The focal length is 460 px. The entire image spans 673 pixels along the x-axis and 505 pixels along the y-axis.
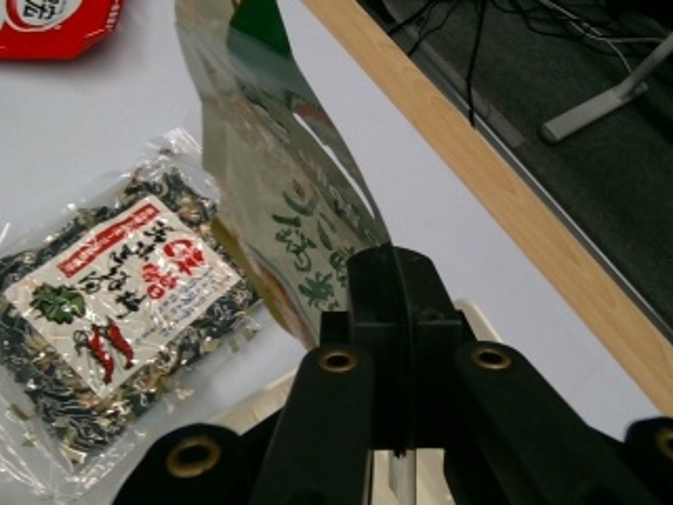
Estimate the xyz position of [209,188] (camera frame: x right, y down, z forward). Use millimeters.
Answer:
(-101, -51, 367)

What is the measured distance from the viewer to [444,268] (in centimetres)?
39.0

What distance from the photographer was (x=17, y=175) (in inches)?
14.03

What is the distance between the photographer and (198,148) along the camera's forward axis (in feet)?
1.266

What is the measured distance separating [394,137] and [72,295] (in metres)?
0.299

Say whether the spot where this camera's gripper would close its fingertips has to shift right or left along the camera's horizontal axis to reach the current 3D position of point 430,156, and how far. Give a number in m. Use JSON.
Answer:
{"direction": "right", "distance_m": 0.078}

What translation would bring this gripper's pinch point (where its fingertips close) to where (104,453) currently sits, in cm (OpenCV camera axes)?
(-15.5, 11.6, 17.1)

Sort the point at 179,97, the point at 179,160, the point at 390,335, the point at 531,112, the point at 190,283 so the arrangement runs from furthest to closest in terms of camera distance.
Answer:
the point at 531,112 > the point at 179,97 > the point at 179,160 > the point at 190,283 > the point at 390,335

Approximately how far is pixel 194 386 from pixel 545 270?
0.324 meters

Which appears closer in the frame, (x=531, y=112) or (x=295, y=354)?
(x=295, y=354)

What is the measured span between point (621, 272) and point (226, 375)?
1.269m

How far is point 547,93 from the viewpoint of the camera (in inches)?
58.37

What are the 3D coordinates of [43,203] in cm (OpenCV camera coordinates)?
(-22.4, -3.8, 35.1)

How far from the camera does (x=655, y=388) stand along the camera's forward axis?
15.76 inches

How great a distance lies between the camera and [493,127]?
4.542 feet

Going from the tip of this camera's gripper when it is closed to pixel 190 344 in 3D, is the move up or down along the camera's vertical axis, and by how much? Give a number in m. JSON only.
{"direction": "down", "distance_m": 0.054}

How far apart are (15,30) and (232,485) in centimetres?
48.7

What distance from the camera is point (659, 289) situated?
48.90 inches

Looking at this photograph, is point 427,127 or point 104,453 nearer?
point 104,453

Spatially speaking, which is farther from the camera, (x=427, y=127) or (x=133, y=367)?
(x=427, y=127)

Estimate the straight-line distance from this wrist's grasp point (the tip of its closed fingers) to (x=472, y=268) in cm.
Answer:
30.2

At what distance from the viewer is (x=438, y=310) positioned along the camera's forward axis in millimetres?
84

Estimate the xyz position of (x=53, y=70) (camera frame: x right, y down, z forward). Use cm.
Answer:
(-24.6, -15.8, 40.0)

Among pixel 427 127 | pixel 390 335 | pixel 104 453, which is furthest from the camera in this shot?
pixel 427 127

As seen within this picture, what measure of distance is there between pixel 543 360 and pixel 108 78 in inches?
17.59

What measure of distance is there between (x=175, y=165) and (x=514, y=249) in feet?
0.990

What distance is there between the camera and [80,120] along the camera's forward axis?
0.385 m
